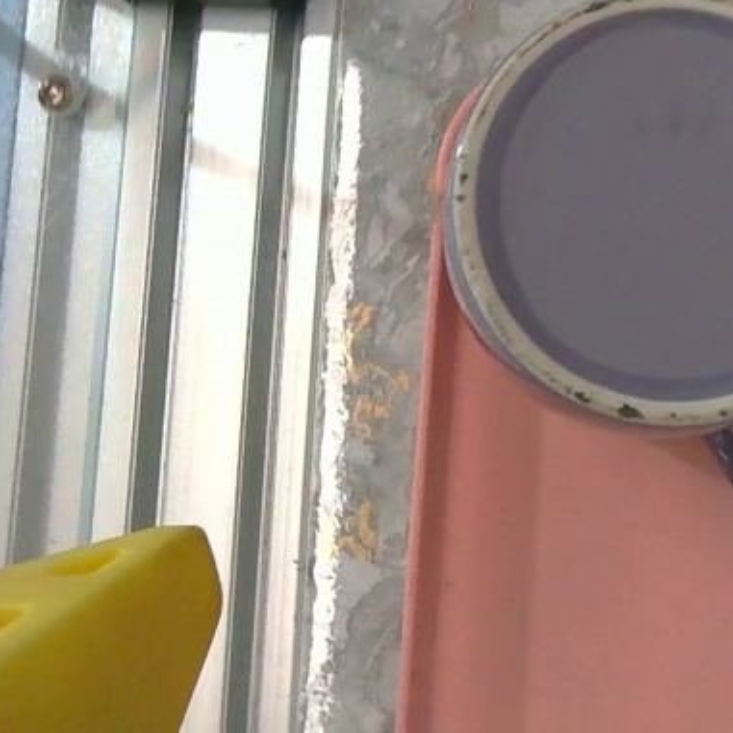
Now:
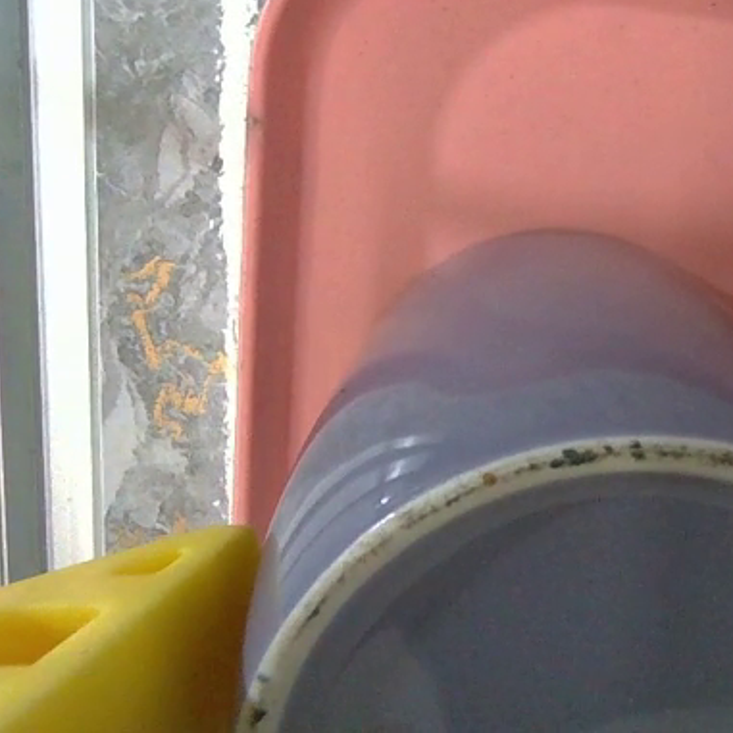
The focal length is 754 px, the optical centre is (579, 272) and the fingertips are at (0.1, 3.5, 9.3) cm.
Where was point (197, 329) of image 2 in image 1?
[386, 354]
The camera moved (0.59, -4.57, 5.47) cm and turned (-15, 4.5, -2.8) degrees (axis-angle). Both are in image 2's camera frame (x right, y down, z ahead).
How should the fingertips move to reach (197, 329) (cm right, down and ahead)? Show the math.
Same point in image 1: (386, 354)
Lens distortion: small
Without the rotation = (386, 354) rotated by (15, -4.5, 2.8) degrees = (320, 144)
Disparity in y = 144 - 329 = -185 px
Pixels from centre = 144 - 272 = -128 px
Depth = (focal length * move down - pixels from centre * move ahead) / disparity = (754 * (-4.57) - (-128) * 5.47) / (-185) = (-3445.78 - (-700.16)) / (-185) = -2745.62 / (-185) = 14.8 cm
Right of the camera = (x - centre x) * depth / focal length = (197 - 579) * 14.8 / 754 = -7.5 cm
Down from the camera = (y - centre y) * depth / focal length = (329 - 272) * 14.8 / 754 = 1.1 cm
From the fingertips = (right, down, depth) - fingertips = (-7.5, 1.1, 14.8) - (0.1, 3.5, 9.3) = (-7.6, -2.4, 5.5) cm
Between the fingers? no
